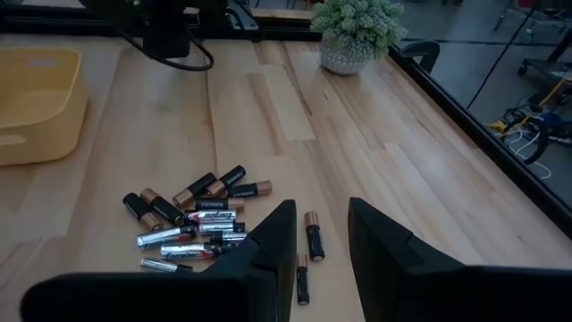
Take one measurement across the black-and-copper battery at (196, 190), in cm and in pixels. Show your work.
Actual size: about 5.0 cm
Endpoints: (175, 205), (215, 177)
Apparent size = sqrt((215 - 175)^2 + (205 - 177)^2) = 49 px
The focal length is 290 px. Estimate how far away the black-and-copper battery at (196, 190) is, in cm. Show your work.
Depth = focal length * actual size / apparent size = 290 * 5.0 / 49 = 29.6 cm
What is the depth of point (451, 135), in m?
0.451
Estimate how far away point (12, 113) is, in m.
0.348
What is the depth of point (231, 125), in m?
0.393
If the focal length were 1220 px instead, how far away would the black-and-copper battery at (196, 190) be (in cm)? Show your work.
Depth = focal length * actual size / apparent size = 1220 * 5.0 / 49 = 124.5 cm
